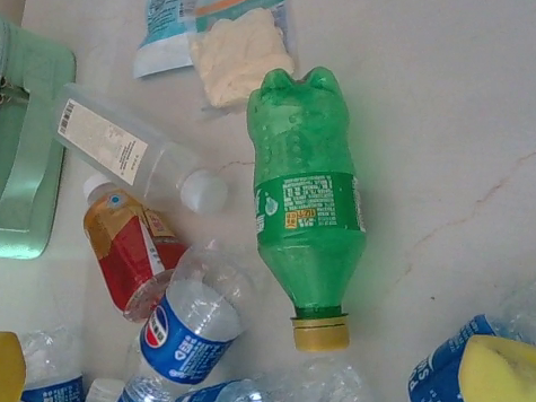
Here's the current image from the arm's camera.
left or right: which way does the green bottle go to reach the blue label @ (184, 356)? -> Left.
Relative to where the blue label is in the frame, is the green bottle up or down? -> Up.
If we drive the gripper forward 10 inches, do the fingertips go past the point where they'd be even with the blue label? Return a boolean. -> True
